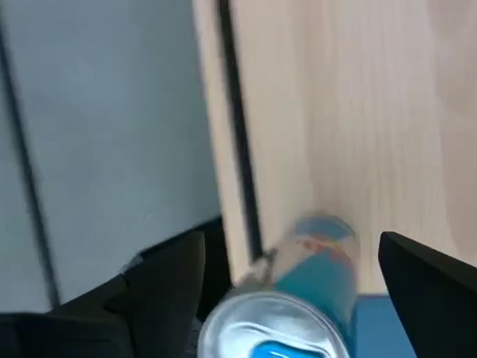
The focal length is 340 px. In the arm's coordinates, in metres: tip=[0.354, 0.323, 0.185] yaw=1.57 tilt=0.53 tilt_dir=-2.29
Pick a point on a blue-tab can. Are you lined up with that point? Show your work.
Blue-tab can: pixel (277, 328)
Going straight down, the gripper lands at: (354, 215)
Offset right in the image: about -0.003 m
Offset up in the image: about -0.025 m
Image right, in the arm's axes = (cos(yaw), sin(yaw)) = (cos(1.57), sin(1.57)) = (0.001, 1.000)
Image up, in the arm's axes = (-sin(yaw), cos(yaw)) = (-1.000, 0.001)
Move = offset right * image right + offset up * image up = -0.003 * (0.001, 1.000) + (-0.025) * (-1.000, 0.001) = (0.025, -0.003) m
Target = tip + move = (0.354, 0.323) + (0.025, -0.003) = (0.379, 0.320) m
Length of the move = sqrt(0.025^2 + (-0.003)^2) = 0.025 m
Lined up (within 0.02 m)? 0.025 >= 0.02, so no
